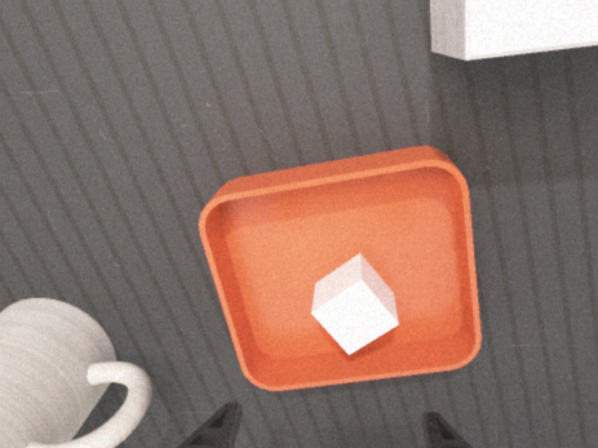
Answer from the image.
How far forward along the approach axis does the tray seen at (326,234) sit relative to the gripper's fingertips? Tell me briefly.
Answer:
7.9 centimeters from the fingertips.
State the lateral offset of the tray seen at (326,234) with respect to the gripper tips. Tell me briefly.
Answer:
It comes to 0.4 centimeters left.
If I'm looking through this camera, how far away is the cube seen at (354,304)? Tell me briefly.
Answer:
Depth: 20.5 centimeters.
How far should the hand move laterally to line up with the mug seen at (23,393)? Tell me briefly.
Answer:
12.5 centimeters left, more or less.
